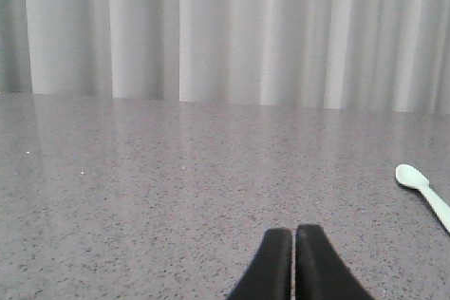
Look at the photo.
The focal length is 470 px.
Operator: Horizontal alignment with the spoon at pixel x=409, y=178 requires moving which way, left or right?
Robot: For the spoon at pixel x=409, y=178, it's right.
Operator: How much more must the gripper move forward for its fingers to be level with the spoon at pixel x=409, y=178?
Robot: Still 360 millimetres.
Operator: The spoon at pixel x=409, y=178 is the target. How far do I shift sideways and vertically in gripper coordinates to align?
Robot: The gripper should go 135 millimetres to the right and 157 millimetres down.
